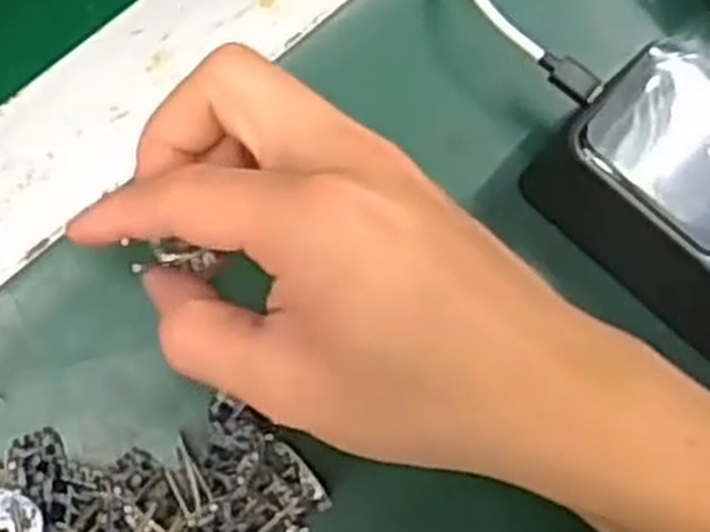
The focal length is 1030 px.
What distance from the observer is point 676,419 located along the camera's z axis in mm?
269

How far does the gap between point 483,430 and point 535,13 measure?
211 mm

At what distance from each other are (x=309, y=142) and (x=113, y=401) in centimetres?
12.1

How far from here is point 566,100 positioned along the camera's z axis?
0.357 m

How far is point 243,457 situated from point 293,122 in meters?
0.112

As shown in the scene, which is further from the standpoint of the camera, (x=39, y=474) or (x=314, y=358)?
(x=39, y=474)

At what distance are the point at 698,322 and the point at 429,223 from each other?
133mm

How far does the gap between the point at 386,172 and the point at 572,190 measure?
11.9cm

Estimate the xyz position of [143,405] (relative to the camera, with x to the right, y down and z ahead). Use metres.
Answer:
(-0.069, 0.044, 0.330)

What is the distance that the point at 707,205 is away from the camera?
0.325 meters

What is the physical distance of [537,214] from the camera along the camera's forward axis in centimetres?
36.6

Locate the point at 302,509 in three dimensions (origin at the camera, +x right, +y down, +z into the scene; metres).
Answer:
(-0.018, 0.073, 0.327)

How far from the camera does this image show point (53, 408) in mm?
326

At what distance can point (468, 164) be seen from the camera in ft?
1.206

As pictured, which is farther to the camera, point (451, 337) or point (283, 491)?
point (283, 491)

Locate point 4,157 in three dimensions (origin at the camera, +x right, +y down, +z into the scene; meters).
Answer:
(-0.120, -0.037, 0.336)

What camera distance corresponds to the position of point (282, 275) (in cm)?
24.8

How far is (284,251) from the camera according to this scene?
0.246 meters

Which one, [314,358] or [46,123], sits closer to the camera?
[314,358]

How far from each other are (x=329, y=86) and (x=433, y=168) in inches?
1.86

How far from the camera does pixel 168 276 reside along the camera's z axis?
0.946 ft
